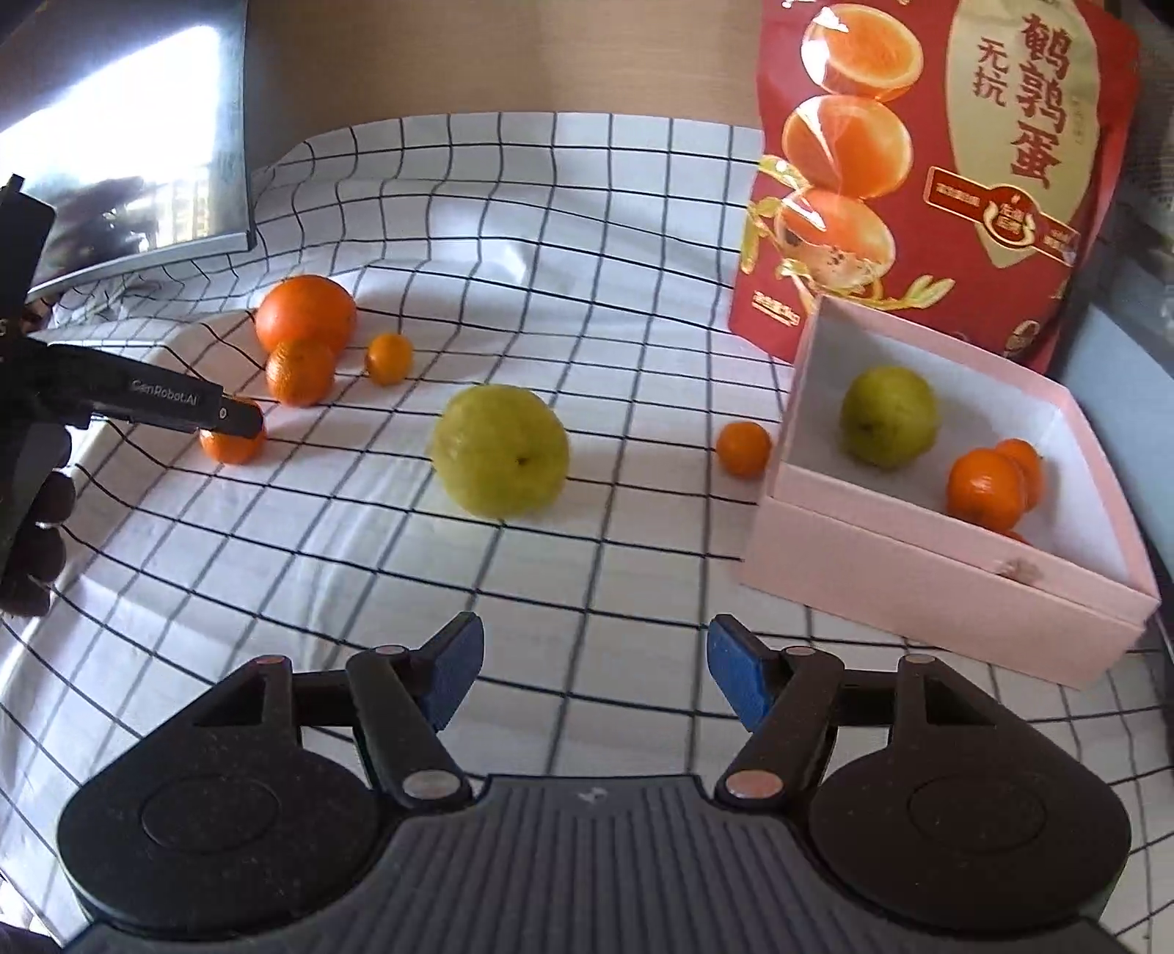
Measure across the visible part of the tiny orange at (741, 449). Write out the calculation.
Actual size ≈ 3.1 cm
Edge pixels: (731, 477), (753, 421)
Size in pixels = √((753 - 731)² + (477 - 421)²) = 60 px
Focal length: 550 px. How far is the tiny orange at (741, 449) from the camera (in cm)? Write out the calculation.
Depth = focal length × actual size / size in pixels = 550 × 3.1 / 60 = 28.4 cm
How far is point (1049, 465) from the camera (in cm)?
27.1
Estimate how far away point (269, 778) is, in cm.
5.0
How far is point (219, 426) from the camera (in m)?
0.225
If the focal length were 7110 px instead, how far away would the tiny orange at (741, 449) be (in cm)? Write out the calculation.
Depth = focal length × actual size / size in pixels = 7110 × 3.1 / 60 = 367.4 cm
